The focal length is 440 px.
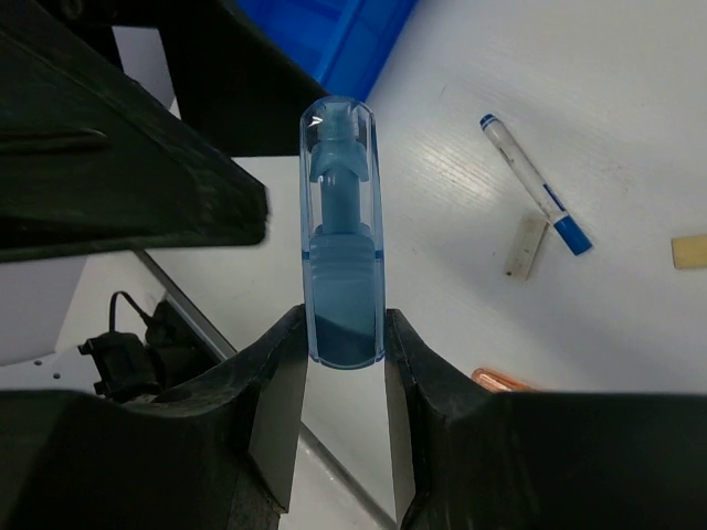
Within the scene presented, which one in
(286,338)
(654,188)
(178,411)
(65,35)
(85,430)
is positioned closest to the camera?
(85,430)

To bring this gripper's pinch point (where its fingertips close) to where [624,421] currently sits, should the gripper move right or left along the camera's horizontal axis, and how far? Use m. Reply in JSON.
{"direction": "right", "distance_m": 0.026}

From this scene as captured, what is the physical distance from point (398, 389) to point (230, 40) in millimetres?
136

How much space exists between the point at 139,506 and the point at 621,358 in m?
0.37

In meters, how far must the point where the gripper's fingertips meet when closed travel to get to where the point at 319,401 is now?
0.36

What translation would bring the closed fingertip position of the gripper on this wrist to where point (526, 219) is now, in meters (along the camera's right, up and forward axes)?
(0.144, 0.055, 0.216)

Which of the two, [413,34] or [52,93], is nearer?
[52,93]

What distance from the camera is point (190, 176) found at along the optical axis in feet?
0.29

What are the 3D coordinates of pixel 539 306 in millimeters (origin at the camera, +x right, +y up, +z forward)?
(151, -38, 369)

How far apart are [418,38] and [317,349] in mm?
388

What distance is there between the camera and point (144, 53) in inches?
23.04

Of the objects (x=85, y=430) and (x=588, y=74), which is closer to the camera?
(x=85, y=430)

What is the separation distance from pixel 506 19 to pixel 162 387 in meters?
0.53

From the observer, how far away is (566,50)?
1.180 feet

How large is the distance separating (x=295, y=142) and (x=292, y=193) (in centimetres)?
34.6

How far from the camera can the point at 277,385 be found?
9.7 centimetres

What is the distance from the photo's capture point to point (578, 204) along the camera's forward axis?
35.4cm

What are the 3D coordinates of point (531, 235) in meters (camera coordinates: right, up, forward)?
(0.142, 0.022, 0.363)

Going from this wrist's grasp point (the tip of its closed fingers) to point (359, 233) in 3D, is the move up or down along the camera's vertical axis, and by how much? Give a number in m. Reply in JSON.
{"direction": "up", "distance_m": 0.027}

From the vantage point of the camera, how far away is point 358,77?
427 millimetres

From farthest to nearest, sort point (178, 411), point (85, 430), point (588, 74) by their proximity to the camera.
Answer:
point (588, 74) → point (178, 411) → point (85, 430)

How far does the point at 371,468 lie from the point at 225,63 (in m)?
0.41

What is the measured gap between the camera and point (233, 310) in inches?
21.76

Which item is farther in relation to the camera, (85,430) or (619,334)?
(619,334)

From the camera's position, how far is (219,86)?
0.542ft

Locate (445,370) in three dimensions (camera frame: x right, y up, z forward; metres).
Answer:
(0.017, -0.023, 0.091)

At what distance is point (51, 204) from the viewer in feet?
0.32
